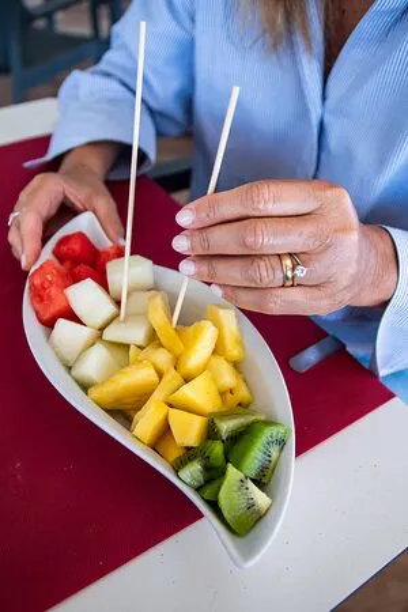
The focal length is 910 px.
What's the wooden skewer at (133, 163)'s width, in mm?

4

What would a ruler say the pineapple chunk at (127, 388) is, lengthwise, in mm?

51

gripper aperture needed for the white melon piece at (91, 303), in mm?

30

